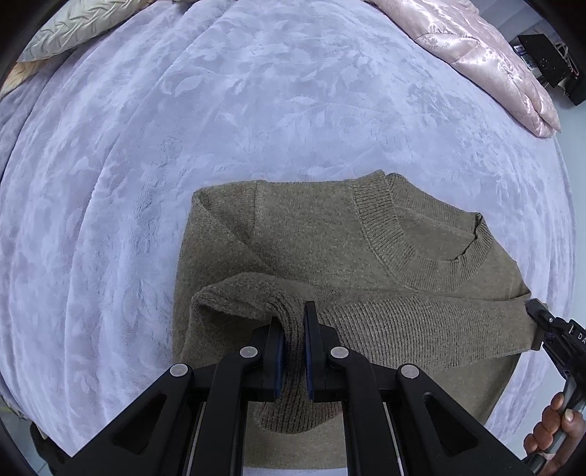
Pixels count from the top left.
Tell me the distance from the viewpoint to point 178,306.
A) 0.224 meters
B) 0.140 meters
B
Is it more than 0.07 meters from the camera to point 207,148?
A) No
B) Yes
B
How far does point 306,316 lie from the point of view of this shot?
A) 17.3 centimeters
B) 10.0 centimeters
B
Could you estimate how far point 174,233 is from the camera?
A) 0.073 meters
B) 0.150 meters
B
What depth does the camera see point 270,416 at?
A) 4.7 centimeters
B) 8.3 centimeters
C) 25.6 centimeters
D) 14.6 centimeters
B
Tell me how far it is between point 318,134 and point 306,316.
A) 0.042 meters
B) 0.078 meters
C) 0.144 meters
C
